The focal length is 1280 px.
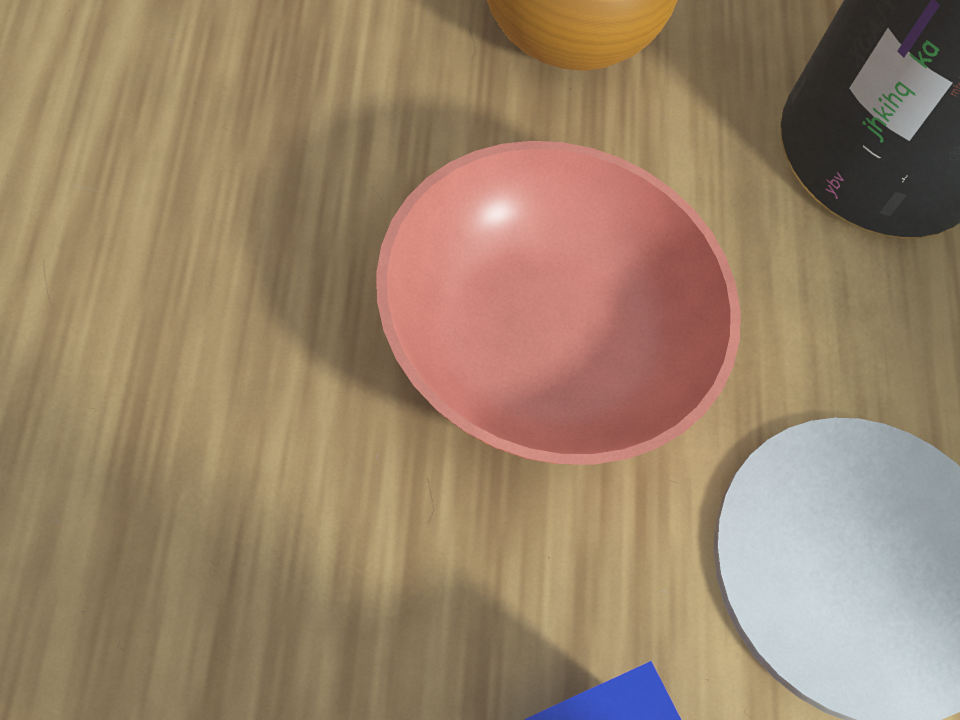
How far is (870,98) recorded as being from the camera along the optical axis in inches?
15.23

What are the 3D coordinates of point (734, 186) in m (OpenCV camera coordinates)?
(0.086, -0.058, 0.432)

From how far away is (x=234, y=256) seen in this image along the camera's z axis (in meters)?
0.390

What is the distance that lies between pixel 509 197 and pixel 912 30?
0.413 feet

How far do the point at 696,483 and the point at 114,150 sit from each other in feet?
0.677

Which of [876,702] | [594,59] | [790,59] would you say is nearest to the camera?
[876,702]

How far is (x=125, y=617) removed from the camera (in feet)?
1.103

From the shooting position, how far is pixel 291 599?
1.133 feet

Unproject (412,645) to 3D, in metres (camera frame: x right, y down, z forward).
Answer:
(-0.018, 0.077, 0.345)

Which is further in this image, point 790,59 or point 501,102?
point 790,59

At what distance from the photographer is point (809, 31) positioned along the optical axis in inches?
18.50

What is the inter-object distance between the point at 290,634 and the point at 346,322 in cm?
9.6

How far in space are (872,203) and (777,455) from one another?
93mm

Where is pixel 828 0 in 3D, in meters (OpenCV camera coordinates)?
(0.130, -0.134, 0.479)

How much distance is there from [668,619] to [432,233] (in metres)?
0.132

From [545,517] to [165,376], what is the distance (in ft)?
0.382

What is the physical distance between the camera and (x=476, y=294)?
0.393 meters

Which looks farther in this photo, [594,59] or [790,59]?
[790,59]

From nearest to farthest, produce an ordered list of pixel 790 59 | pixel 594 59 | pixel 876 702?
pixel 876 702 → pixel 594 59 → pixel 790 59

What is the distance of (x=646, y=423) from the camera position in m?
0.369

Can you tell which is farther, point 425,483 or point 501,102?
point 501,102

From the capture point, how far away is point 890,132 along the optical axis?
389 mm

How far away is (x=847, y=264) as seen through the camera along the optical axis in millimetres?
425
